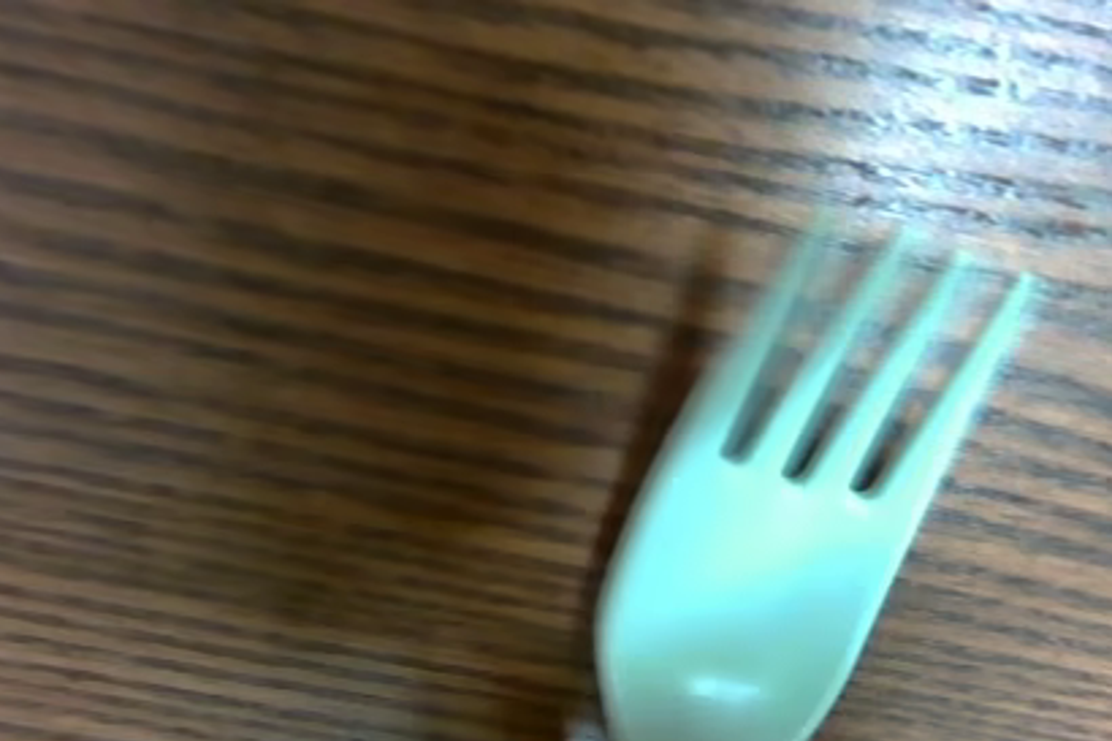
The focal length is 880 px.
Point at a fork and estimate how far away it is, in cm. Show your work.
Location: (777, 511)
Edges: (621, 537), (859, 657)
Size in pixels = sqrt((859 - 621)**2 + (657 - 537)**2) = 267 px
Actual size ~ 2.6 cm
Depth = focal length * actual size / size in pixels = 880 * 2.6 / 267 = 8.6 cm
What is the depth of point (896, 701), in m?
0.091
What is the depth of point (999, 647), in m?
0.089
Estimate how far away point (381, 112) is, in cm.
7.0
